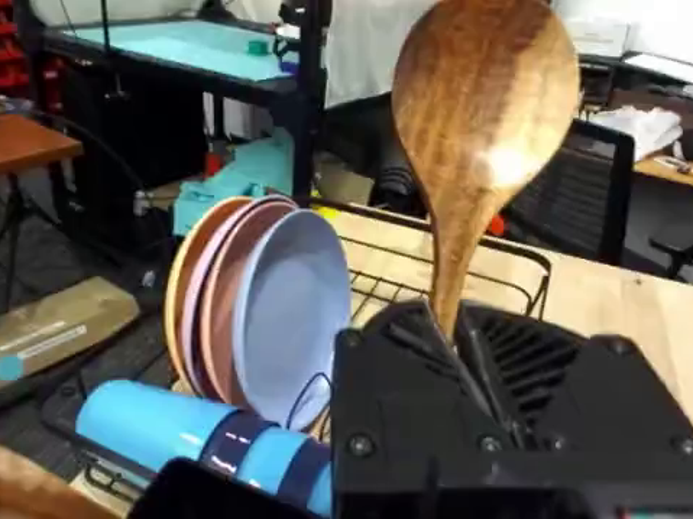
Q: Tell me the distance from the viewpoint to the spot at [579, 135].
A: The scene depth at the spot at [579, 135] is 1.25m.
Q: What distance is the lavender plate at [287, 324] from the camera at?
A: The camera's distance to the lavender plate at [287, 324] comes out to 0.44m.
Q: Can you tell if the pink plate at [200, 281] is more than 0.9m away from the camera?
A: no
